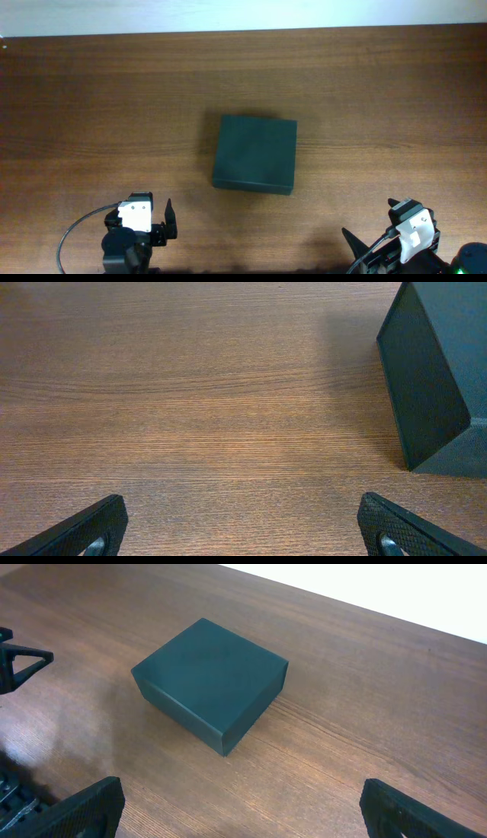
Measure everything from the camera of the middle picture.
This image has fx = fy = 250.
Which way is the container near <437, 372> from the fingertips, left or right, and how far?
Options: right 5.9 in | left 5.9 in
right 5.9 in

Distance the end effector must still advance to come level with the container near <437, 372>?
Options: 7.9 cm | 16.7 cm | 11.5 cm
11.5 cm

